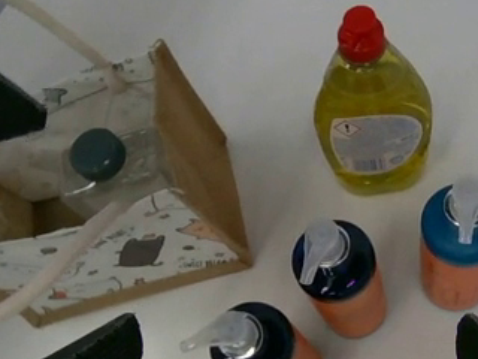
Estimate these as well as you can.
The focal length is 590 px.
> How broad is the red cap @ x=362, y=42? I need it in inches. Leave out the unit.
1
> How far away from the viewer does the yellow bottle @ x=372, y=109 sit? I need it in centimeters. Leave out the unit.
42
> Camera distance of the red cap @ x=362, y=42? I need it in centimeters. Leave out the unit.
36
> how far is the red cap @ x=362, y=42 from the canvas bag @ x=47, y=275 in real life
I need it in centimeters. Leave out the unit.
23
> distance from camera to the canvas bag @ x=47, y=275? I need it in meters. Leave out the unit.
0.32
